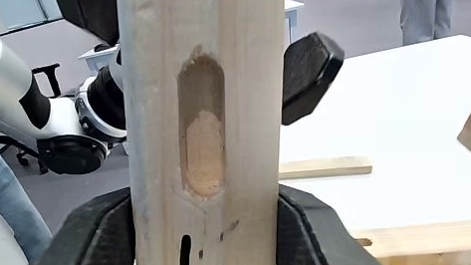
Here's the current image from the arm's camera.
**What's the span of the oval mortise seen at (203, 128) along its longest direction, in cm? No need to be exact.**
about 3 centimeters

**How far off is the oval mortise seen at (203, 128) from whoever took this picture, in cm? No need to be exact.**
about 7 centimeters

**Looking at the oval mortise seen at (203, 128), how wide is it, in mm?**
about 11 millimeters

